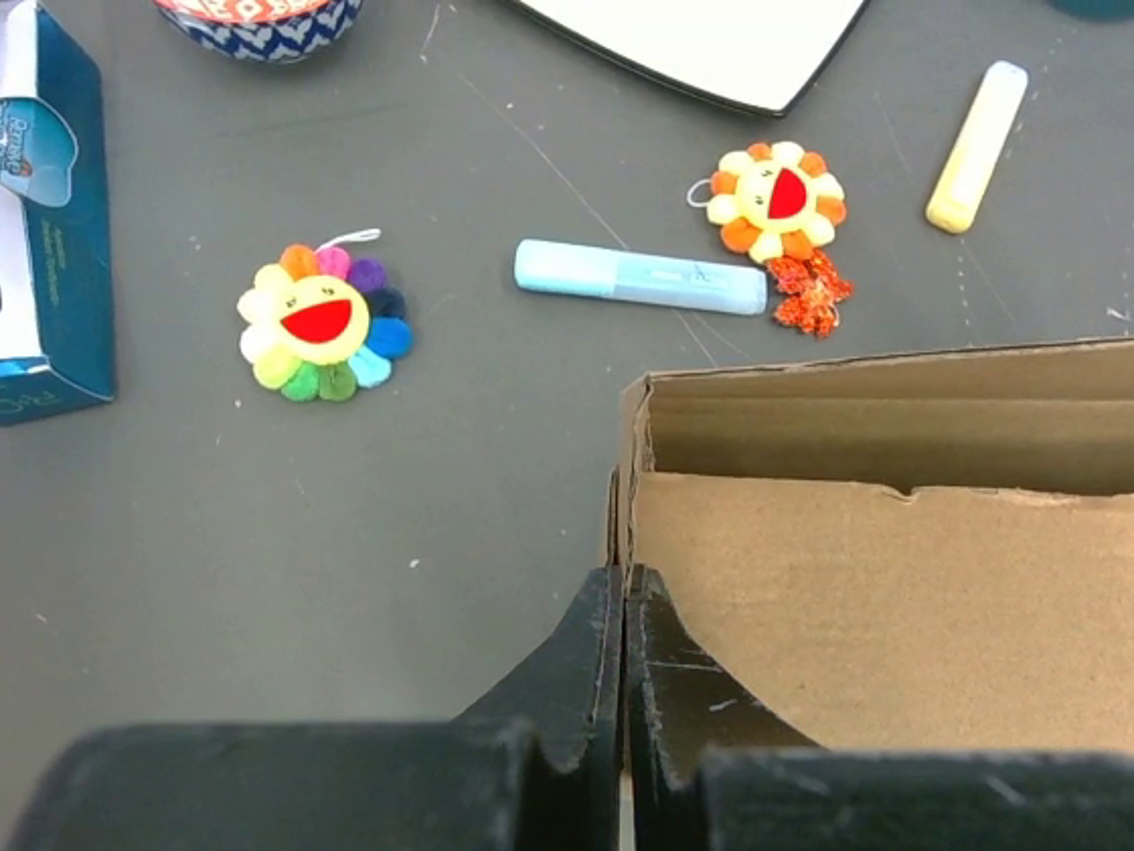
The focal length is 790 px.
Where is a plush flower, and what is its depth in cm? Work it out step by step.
Position in the image: (325, 335)
Opposite edges: (246, 323), (406, 323)
Span in pixels = 406 - 246 = 160 px
Physical span ~ 6.7 cm
Depth = focal length * physical span / span in pixels = 790 * 6.7 / 160 = 33.1 cm
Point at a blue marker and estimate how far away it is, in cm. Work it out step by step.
Position in the image: (551, 268)
Opposite edges: (515, 263), (766, 293)
Span in pixels = sqrt((766 - 515)**2 + (293 - 263)**2) = 253 px
Physical span ~ 11.8 cm
Depth = focal length * physical span / span in pixels = 790 * 11.8 / 253 = 36.8 cm
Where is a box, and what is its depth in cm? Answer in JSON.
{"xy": [37, 258], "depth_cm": 31.3}
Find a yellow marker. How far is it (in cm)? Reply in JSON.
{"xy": [964, 181], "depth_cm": 40.4}
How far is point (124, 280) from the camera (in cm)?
35.6
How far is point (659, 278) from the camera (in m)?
0.37
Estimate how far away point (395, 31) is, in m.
0.42
